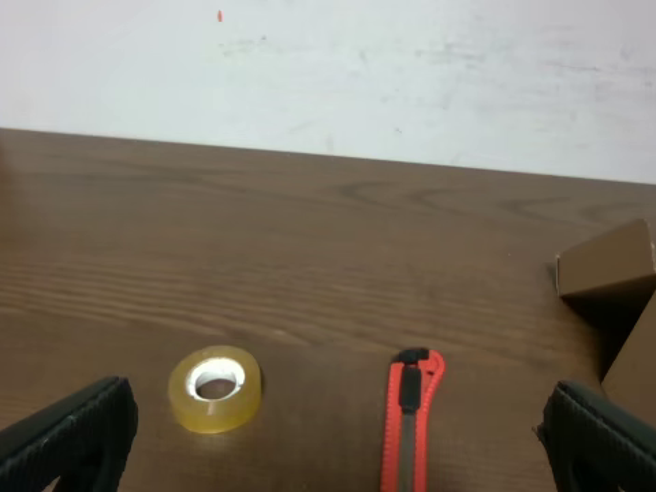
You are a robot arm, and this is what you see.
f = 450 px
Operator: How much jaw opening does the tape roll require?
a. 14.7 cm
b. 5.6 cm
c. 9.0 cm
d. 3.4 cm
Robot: b
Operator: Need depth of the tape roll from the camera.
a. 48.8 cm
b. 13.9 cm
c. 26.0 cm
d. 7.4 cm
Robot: c
